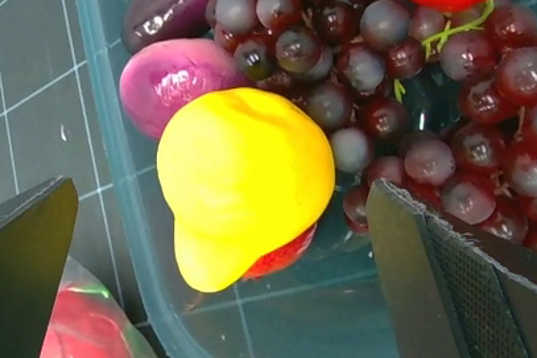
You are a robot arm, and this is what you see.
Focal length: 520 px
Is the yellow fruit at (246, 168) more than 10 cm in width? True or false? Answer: false
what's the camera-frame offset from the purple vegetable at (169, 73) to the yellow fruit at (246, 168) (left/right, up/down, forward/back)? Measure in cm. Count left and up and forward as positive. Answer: -3.6, -4.3, -7.1
